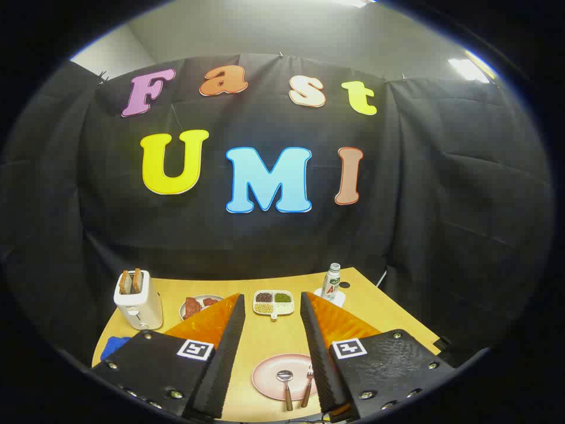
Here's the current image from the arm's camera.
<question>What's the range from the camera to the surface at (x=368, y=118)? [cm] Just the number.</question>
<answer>62.0</answer>
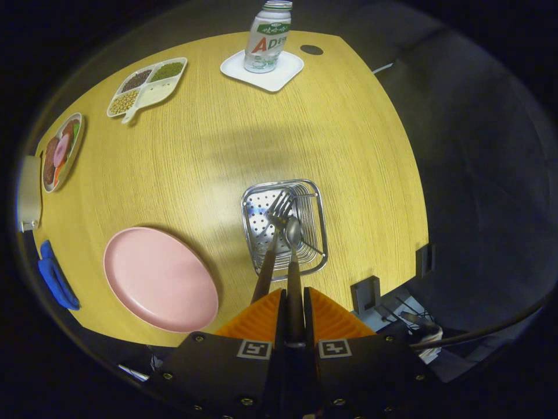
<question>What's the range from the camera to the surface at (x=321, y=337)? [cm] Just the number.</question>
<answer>7.1</answer>
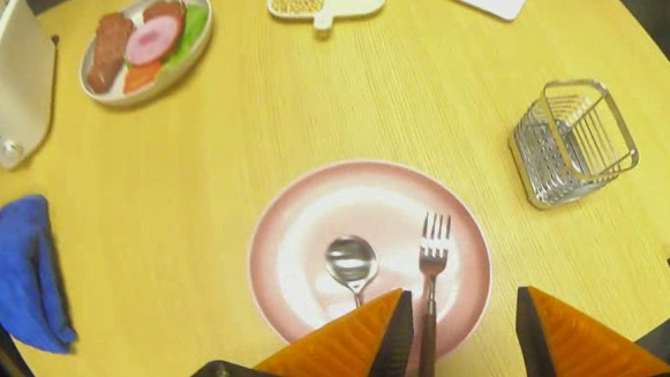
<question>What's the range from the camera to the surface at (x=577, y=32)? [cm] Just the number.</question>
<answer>37.6</answer>
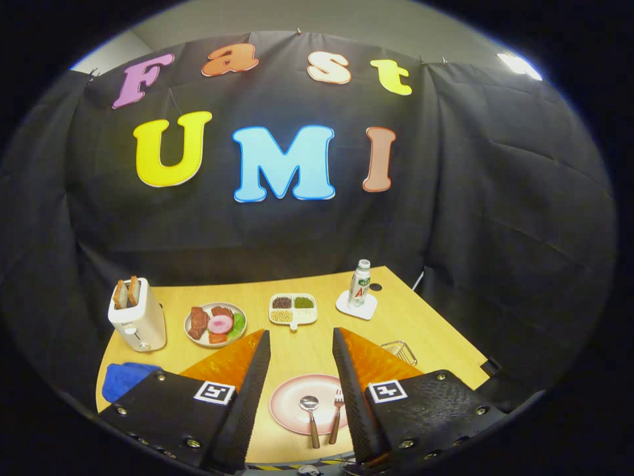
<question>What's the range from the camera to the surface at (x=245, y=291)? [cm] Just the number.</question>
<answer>58.9</answer>
